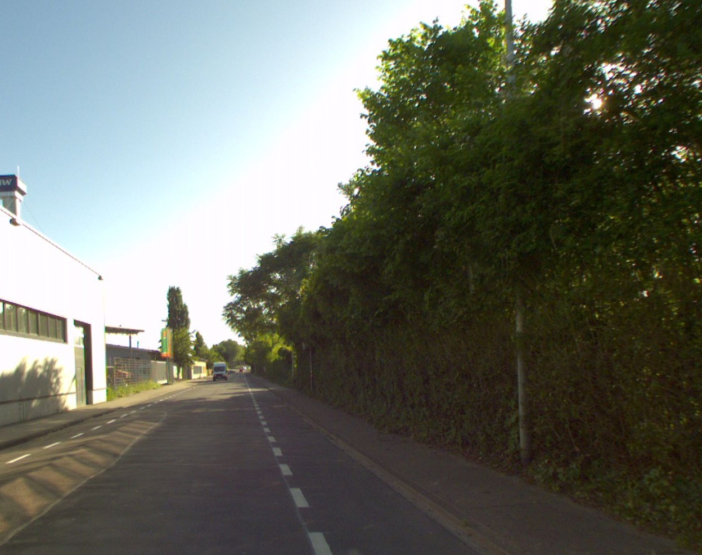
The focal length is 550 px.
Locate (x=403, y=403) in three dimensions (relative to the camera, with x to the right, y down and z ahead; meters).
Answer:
(1.14, 2.91, 13.00)

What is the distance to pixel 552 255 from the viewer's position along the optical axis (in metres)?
6.95

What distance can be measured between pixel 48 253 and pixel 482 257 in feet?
64.5

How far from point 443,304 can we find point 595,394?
3482 mm

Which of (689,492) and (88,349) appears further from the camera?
(88,349)

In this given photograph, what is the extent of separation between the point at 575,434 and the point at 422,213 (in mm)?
3410

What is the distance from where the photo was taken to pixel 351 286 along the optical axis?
39.6 ft

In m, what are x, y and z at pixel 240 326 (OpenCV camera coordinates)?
(-7.42, 3.15, 35.48)

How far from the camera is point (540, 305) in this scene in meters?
7.46

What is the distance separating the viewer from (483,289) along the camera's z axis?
8.46m

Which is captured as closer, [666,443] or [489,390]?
[666,443]

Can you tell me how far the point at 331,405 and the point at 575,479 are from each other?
537 inches

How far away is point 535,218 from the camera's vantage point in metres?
6.43

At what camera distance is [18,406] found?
16885 millimetres

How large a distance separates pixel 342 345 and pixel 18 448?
416 inches

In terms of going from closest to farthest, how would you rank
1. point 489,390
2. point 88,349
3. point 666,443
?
point 666,443 < point 489,390 < point 88,349

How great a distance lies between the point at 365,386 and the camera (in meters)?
16.8

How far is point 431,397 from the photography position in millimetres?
11359

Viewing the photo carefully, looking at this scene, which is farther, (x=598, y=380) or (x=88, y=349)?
(x=88, y=349)

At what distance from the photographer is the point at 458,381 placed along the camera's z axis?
31.6ft

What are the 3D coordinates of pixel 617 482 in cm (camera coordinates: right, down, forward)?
(266, 211, 608)

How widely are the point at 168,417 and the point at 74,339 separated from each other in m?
11.9

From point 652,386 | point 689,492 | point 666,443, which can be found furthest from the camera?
point 652,386
